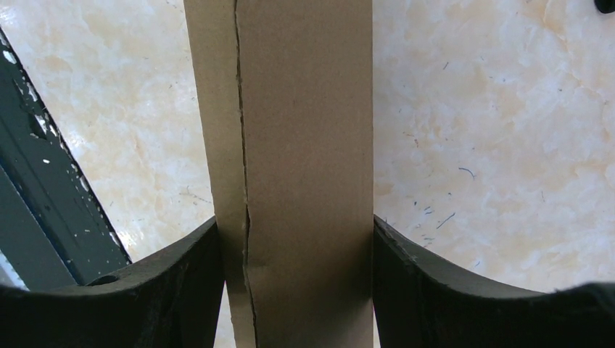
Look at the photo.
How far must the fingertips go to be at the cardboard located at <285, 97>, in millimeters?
Distance is 67 millimeters.
